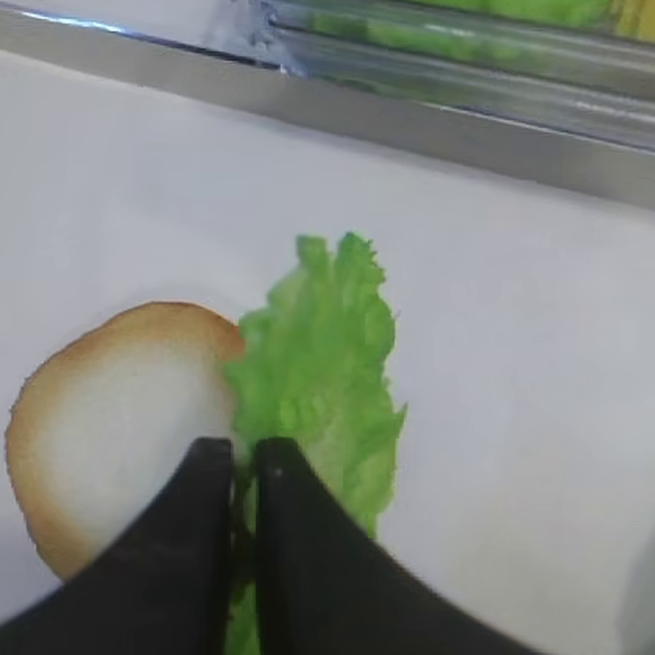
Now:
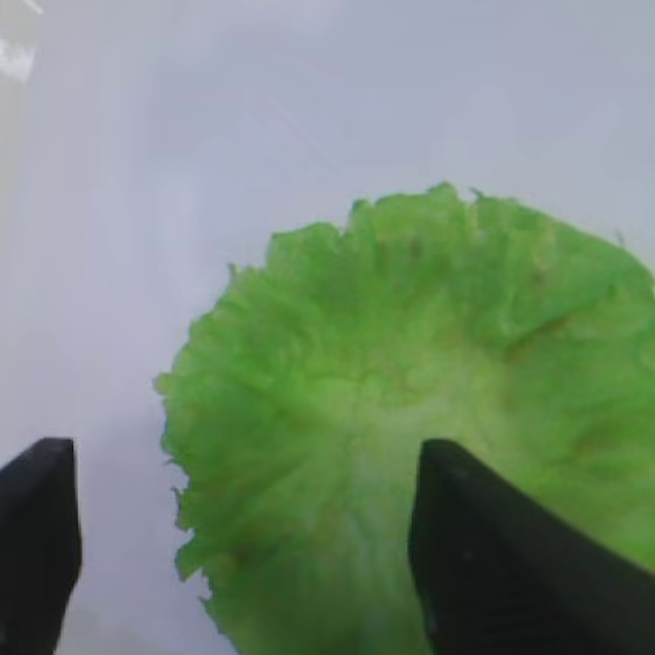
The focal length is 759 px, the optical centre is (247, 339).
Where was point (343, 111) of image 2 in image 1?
[157, 218]
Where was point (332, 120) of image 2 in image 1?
[148, 223]
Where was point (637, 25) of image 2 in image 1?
[332, 204]
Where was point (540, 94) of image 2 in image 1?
[275, 233]
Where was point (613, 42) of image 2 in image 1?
[319, 211]
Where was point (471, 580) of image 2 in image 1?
on the gripper
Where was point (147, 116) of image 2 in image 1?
[16, 192]
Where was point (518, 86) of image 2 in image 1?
[264, 226]
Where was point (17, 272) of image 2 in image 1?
out of view
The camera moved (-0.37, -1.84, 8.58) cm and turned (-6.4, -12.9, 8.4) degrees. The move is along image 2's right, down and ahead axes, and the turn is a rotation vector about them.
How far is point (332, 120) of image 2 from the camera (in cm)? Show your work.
Same point in image 1: (148, 223)
Lens distortion: small
With the camera's turn undone = (148, 223) rotated by (6.4, 12.9, -8.4) degrees = (296, 139)
Disparity in x = 296 - 332 = -36 px
Pixels from centre = 296 - 247 = 49 px
Depth = (focal length × move right - pixels from centre × move ahead) / disparity = (759 × (-0.37) - 49 × 8.58) / (-36) = (-280.83 - 420.42) / (-36) = -701.25 / (-36) = 19.5 cm
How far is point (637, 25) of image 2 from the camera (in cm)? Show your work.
Same point in image 1: (332, 204)
Lens distortion: small
With the camera's turn undone = (332, 204) rotated by (6.4, 12.9, -8.4) degrees = (488, 80)
Disparity in x = 488 - 637 = -149 px
Pixels from centre = 488 - 247 = 241 px
Depth = (focal length × move right - pixels from centre × move ahead) / disparity = (759 × (-0.37) - 241 × 8.58) / (-149) = (-280.83 - 2067.78) / (-149) = -2348.61 / (-149) = 15.8 cm
